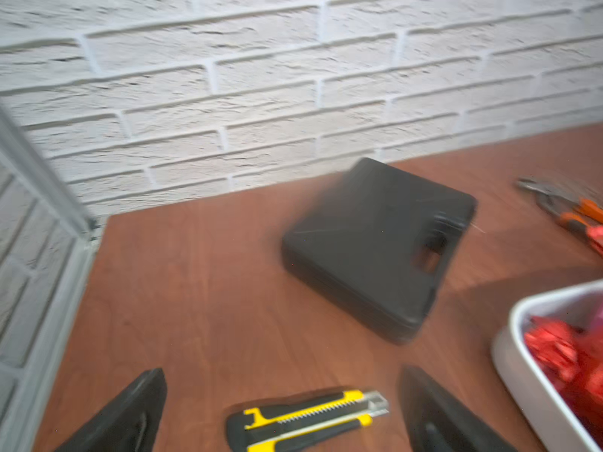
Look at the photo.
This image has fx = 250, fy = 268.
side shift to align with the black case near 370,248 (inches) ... right: 4.3
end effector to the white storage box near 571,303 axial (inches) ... 5.6
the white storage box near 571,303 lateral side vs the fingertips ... right
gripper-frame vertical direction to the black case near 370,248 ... down
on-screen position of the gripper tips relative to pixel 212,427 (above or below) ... above
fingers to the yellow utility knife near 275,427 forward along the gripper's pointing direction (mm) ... 78
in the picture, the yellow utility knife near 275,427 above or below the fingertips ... below
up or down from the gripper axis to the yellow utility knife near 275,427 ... down
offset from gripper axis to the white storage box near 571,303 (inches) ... right: 11.9 and down: 3.7
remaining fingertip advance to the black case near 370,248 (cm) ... 21.2
